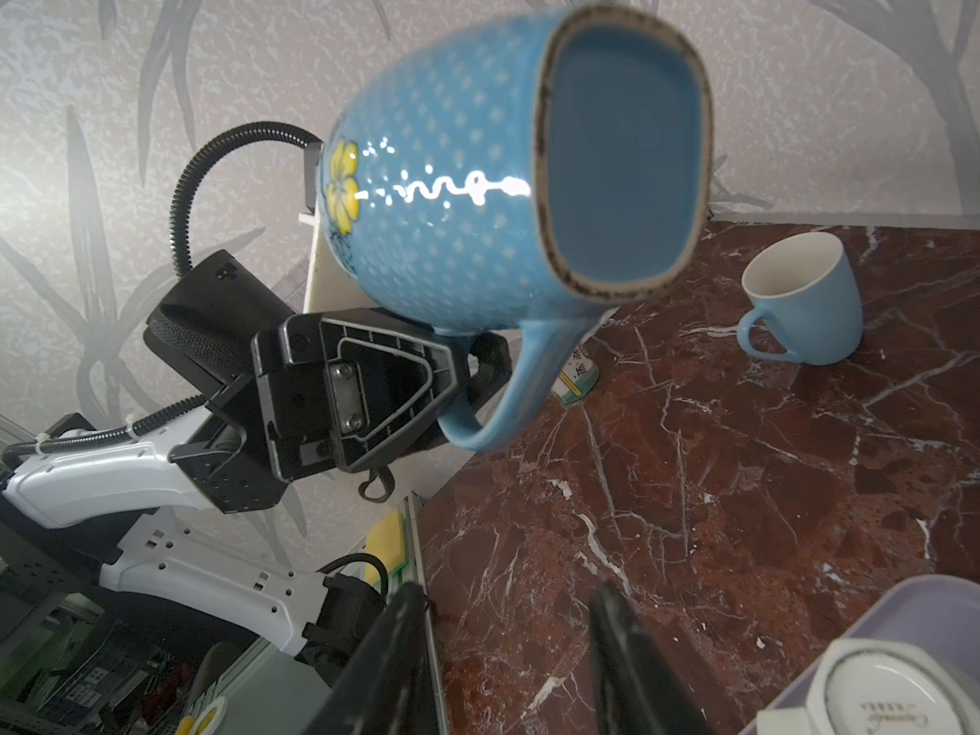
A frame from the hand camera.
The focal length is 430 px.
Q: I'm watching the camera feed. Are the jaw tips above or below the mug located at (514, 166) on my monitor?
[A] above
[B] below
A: [B] below
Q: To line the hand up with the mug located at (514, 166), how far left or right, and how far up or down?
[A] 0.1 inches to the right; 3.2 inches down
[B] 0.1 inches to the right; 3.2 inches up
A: [B] 0.1 inches to the right; 3.2 inches up
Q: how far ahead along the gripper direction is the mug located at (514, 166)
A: 0.8 inches
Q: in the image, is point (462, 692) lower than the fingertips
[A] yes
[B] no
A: [A] yes
